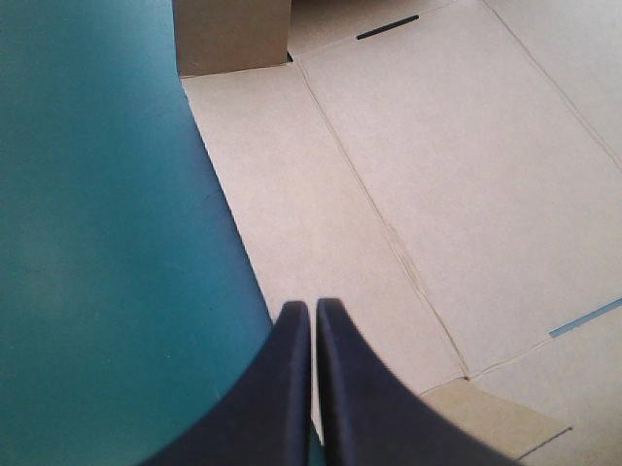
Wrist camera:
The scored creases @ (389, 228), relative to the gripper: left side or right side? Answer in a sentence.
The scored creases @ (389, 228) are positioned to the gripper's right.

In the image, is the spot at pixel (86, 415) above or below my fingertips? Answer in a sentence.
In the image, the spot at pixel (86, 415) is below the fingertips.

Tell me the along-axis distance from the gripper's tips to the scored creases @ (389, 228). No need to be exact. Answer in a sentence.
Projected onto the approach axis, the distance from the fingertips to the scored creases @ (389, 228) comes to 21 centimetres.

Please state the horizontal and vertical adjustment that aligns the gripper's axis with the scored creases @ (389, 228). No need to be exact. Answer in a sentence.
To center the scored creases @ (389, 228) on the tool axis, the gripper moves 6 centimetres right and 6 centimetres down.

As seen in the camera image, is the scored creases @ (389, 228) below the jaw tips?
No.

